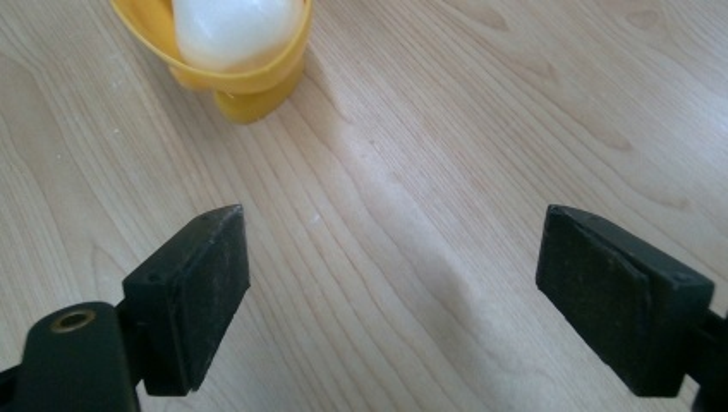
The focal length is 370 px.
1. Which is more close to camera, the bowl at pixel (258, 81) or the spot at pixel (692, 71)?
bowl at pixel (258, 81)
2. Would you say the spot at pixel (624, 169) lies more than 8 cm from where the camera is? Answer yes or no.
yes
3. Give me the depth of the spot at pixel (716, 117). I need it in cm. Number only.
16.9
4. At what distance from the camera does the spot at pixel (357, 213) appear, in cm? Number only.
16.5
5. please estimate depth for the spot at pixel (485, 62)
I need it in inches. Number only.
7.2
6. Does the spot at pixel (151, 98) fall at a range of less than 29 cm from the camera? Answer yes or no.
yes
